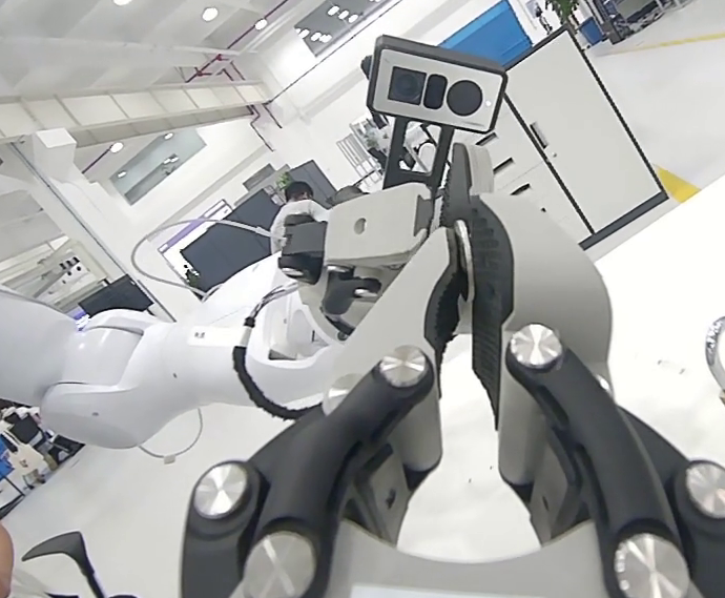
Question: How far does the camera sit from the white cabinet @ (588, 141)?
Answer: 1993 mm.

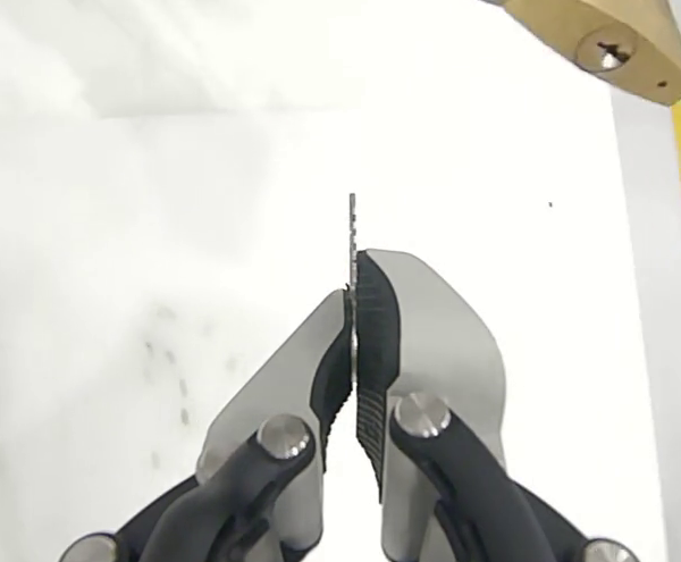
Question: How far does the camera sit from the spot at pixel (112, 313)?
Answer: 248 mm.

